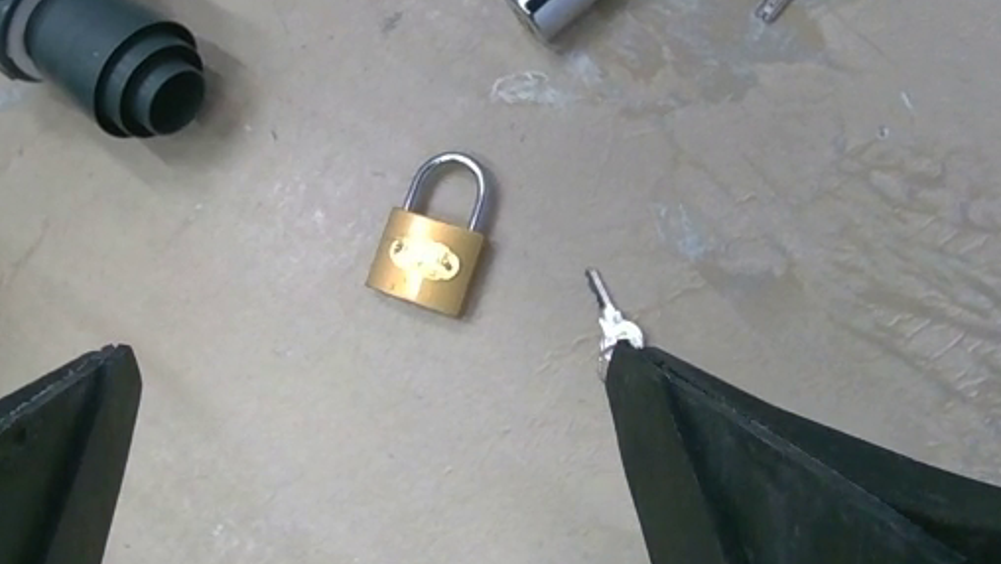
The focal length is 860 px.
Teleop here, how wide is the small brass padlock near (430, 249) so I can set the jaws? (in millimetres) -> 36 millimetres.
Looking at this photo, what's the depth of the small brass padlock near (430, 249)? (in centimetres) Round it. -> 31 centimetres.
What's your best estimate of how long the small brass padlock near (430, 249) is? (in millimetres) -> 60 millimetres.
